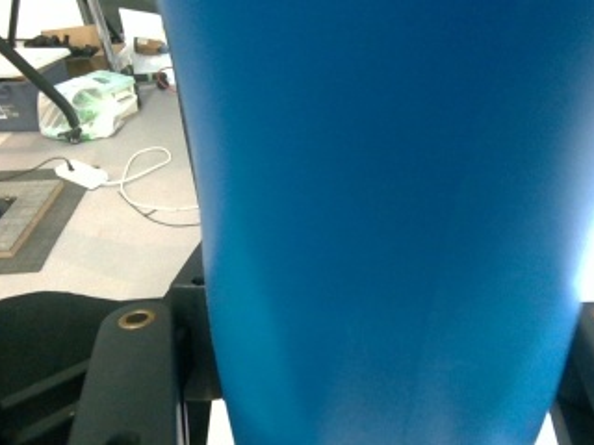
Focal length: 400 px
Find out if the surface at (x=149, y=210) is farther than 6 feet from the camera
Return a boolean. -> False
Estimate depth: the surface at (x=23, y=249). Measure in feet. Roughly is fine. Leave out the unit. -> 5
Camera-to-surface at (x=41, y=134) range in feet? Roughly is fine. Leave out the unit. -> 7
